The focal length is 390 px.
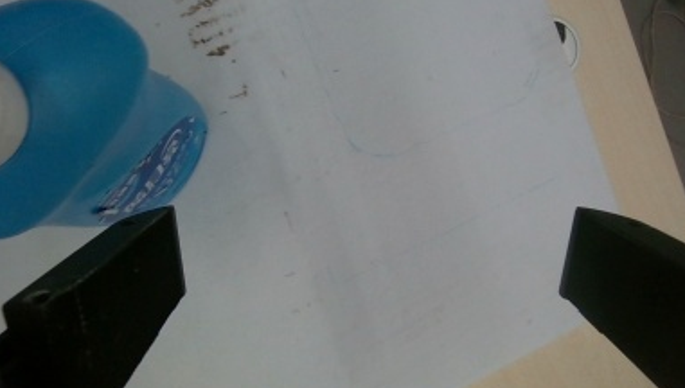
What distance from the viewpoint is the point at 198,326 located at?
0.895 ft

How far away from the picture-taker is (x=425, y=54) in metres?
0.31

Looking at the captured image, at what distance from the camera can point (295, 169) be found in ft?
0.94

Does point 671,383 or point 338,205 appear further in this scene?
point 338,205

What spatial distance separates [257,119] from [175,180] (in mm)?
74

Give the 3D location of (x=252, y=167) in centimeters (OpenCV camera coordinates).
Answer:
(-6.5, -1.9, 28.0)

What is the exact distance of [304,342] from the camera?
11.27 inches

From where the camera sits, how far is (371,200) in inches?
11.68

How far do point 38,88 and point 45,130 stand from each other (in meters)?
0.01

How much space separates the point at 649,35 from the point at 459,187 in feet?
3.18

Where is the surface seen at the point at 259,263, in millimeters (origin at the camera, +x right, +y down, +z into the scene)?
(-60, 50, 281)

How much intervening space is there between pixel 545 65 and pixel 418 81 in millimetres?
113

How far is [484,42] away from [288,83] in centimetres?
16.1

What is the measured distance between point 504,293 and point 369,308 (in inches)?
4.41

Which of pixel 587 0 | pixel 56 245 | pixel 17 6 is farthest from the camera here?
pixel 587 0

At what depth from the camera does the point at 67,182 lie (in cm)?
12.0

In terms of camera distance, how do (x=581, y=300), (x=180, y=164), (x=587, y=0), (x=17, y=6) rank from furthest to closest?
(x=587, y=0)
(x=180, y=164)
(x=17, y=6)
(x=581, y=300)

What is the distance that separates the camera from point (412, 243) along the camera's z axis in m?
0.30

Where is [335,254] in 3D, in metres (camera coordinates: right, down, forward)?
(-0.006, 0.045, 0.291)

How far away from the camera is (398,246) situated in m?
0.30

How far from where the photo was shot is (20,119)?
0.10 metres

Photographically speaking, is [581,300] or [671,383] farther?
[581,300]
